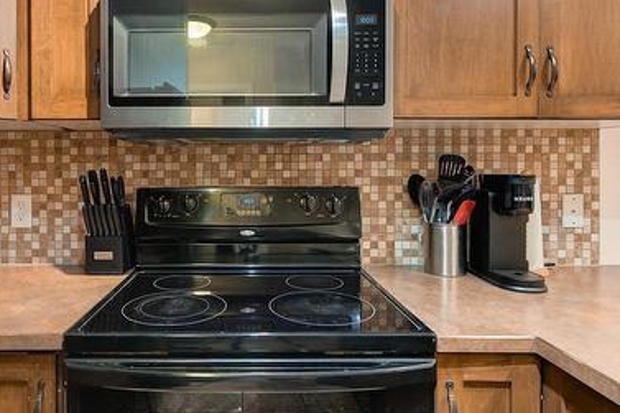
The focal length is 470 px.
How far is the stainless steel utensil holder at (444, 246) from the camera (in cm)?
146.6
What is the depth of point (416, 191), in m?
1.624
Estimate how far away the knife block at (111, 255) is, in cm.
150.9
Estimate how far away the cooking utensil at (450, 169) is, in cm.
159.6
